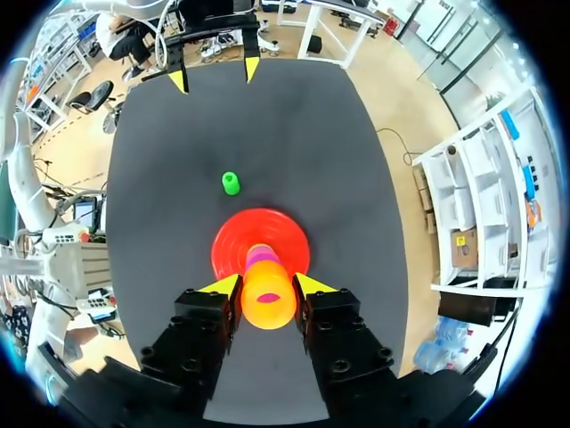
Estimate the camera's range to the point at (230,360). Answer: 27.9 cm
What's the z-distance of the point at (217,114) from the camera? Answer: 37.3 cm
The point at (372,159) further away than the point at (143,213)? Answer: Yes
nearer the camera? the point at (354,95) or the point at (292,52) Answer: The point at (354,95)
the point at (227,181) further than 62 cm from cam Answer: No
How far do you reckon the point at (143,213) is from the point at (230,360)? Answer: 34.7 cm
